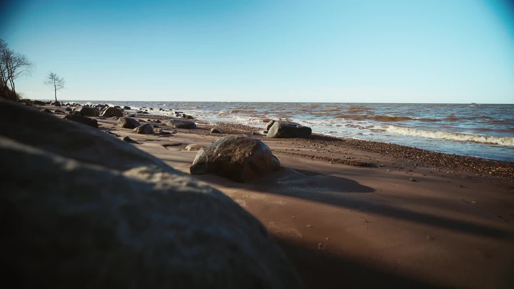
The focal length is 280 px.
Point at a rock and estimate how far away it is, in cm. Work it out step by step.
Location: (236, 159)
Endpoints: (194, 159), (277, 159)
Apparent span = 277 - 194 = 83 px
Real span ~ 85.0 cm
Distance = focal length * real span / apparent span = 280 * 85.0 / 83 = 286.7 cm
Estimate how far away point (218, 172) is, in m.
2.826
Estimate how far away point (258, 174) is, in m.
2.864
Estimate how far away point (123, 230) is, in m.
0.992
